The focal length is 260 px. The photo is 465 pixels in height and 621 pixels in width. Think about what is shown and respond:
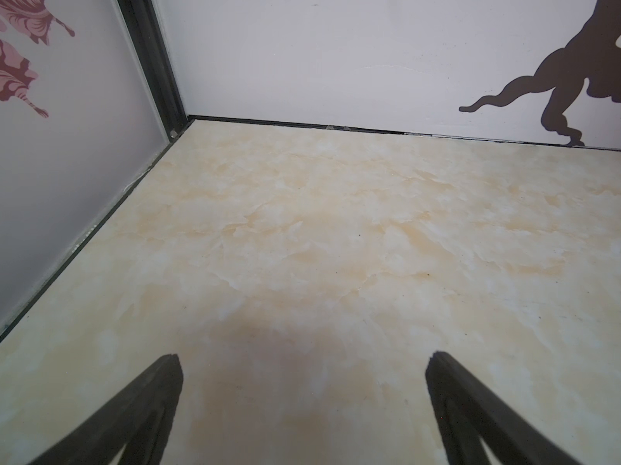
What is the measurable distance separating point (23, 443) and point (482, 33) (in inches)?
21.90

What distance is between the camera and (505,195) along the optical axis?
0.30 meters

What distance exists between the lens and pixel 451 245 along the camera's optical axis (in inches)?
9.87

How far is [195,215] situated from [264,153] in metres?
0.13

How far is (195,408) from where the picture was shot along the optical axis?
159mm

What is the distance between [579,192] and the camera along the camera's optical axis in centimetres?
31.2

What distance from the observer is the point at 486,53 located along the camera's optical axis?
1.154 feet

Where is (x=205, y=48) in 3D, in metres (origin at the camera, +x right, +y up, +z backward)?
(-0.156, 0.255, -0.368)

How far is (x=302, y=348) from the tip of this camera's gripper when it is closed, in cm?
9.2

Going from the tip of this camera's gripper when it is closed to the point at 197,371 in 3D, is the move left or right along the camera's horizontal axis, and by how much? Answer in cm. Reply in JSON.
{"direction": "left", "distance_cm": 7.1}

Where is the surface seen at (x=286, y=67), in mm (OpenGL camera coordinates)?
(-36, 231, -377)

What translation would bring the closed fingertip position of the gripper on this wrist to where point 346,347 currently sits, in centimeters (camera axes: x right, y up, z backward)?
(2.8, -2.9, -9.0)

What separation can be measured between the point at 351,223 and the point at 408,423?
0.509 feet

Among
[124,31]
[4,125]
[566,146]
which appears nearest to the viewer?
[4,125]

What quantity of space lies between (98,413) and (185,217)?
215 millimetres

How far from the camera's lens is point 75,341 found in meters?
0.18

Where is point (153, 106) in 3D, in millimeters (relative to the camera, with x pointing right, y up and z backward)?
(-239, 180, -379)

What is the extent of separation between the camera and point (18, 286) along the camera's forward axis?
23.1 centimetres

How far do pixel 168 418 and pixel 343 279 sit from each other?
0.504 ft

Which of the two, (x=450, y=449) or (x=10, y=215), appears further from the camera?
(x=10, y=215)

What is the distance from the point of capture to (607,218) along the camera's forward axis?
0.28 meters

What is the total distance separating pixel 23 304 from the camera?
23.2 centimetres

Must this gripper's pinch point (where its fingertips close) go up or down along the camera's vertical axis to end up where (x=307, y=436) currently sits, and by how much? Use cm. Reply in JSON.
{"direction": "down", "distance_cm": 6.3}

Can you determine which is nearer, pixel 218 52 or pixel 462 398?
pixel 462 398

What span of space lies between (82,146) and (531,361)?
46.3 centimetres

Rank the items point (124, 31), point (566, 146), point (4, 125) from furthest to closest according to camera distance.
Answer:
point (566, 146) > point (124, 31) > point (4, 125)
